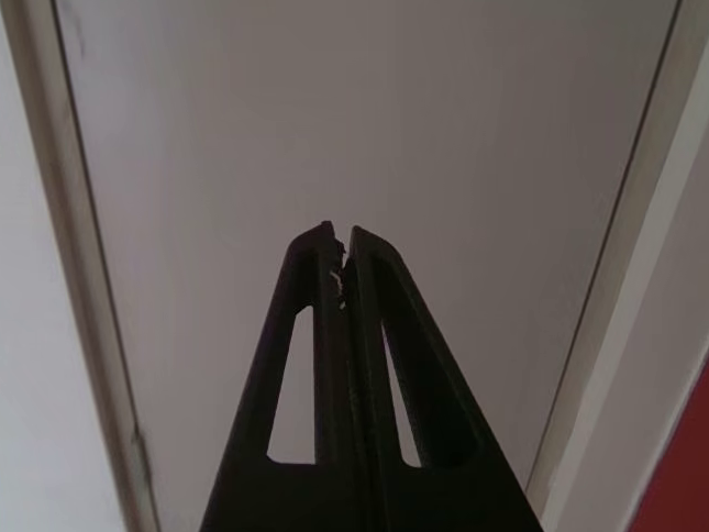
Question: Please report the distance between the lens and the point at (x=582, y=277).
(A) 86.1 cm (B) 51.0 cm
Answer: (A)

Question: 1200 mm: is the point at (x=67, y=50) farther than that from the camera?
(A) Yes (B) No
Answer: (B)

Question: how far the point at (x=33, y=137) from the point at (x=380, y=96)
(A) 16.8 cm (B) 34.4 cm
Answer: (B)

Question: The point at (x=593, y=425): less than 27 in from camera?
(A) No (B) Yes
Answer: (A)

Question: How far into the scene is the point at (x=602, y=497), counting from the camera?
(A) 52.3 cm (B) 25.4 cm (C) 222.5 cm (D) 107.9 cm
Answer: (D)

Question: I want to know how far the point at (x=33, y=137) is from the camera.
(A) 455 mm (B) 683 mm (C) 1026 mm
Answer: (B)

